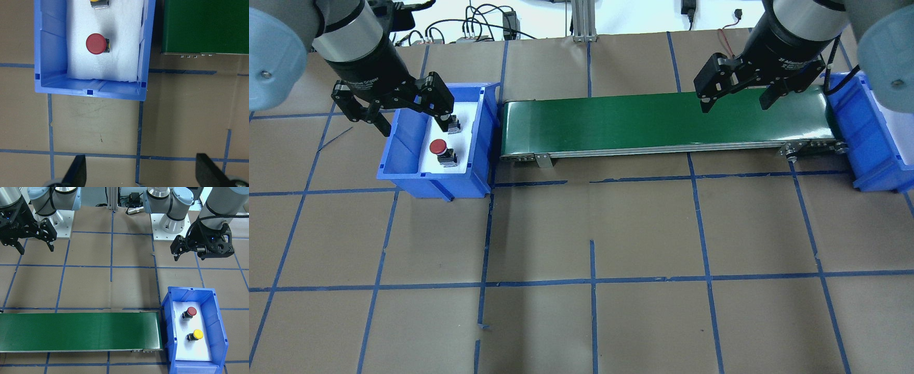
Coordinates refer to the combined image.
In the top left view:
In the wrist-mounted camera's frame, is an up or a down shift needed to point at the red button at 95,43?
up
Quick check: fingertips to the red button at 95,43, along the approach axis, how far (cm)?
18.9 cm
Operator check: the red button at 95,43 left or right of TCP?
left
